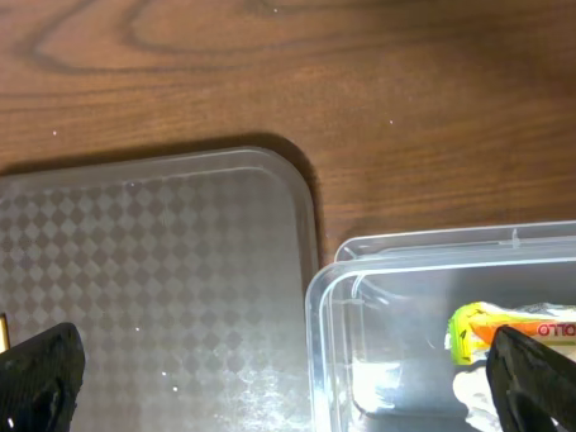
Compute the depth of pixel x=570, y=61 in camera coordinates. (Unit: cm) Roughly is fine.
26 centimeters

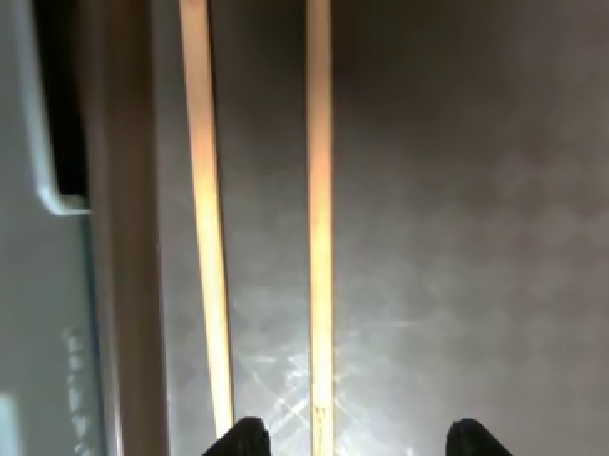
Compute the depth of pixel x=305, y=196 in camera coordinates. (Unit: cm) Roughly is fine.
17 centimeters

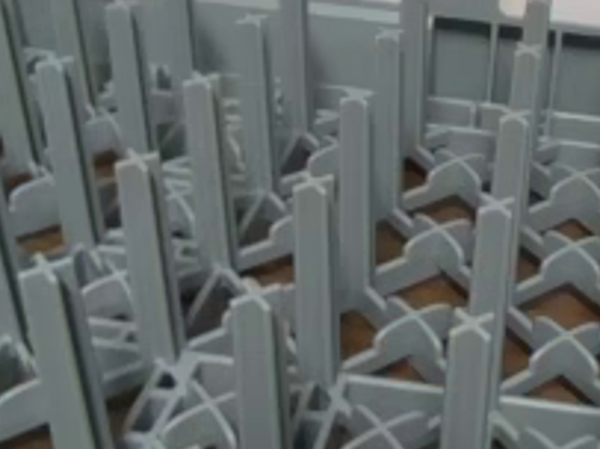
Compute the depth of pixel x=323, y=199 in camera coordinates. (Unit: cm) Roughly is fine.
28 centimeters

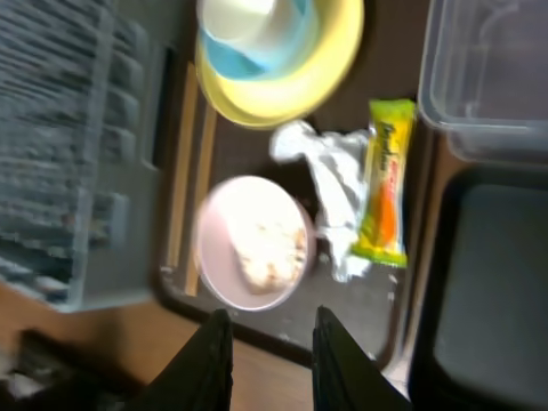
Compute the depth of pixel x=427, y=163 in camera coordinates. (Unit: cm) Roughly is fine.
30 centimeters

